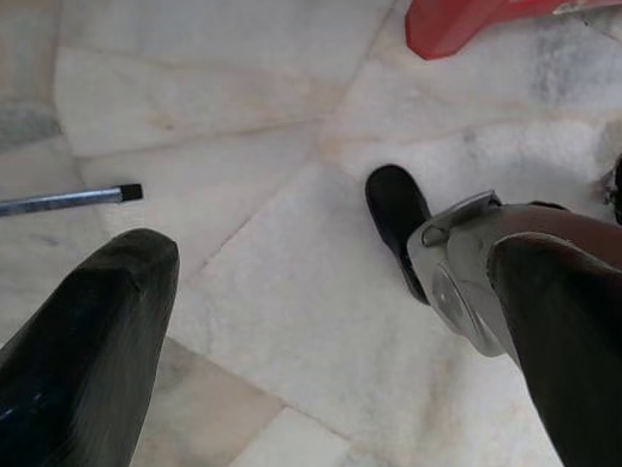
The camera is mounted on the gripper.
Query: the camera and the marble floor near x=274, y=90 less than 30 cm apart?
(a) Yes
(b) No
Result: b
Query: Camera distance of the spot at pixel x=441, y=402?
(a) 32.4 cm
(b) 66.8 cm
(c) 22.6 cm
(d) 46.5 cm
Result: b
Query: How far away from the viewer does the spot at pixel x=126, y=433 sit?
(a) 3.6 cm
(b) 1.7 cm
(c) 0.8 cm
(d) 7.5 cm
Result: d
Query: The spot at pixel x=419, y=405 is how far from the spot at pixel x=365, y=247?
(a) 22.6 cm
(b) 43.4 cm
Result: a
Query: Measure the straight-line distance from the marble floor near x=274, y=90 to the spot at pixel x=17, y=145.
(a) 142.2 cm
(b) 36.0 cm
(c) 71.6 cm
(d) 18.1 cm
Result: b
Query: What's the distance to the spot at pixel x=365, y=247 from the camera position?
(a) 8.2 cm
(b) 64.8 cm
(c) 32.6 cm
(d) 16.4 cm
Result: b
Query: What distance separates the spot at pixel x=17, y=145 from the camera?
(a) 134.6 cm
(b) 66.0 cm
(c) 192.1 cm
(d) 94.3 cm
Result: b
